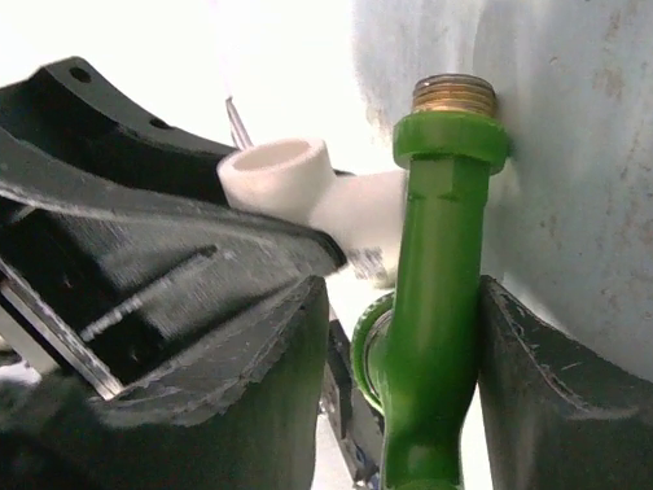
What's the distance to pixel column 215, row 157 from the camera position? Maybe 19.8 centimeters.
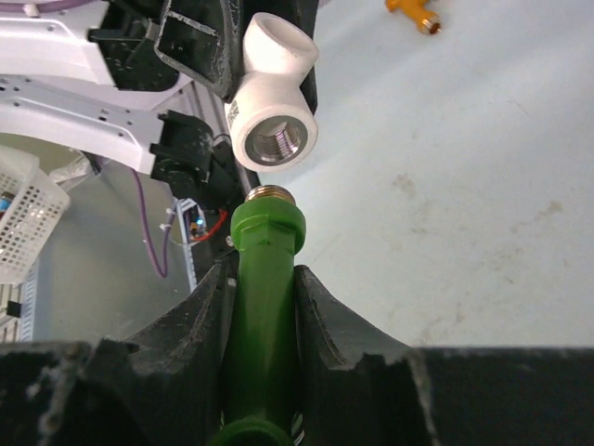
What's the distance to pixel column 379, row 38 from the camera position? Maybe 59.8 centimeters.
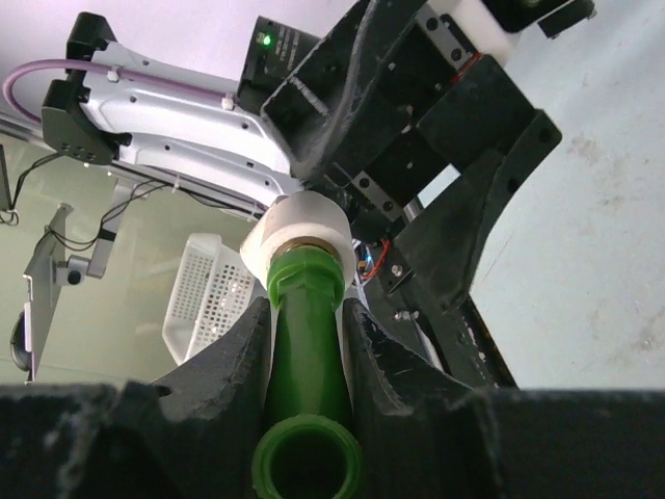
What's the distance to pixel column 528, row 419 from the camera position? Maybe 3.3 centimeters.
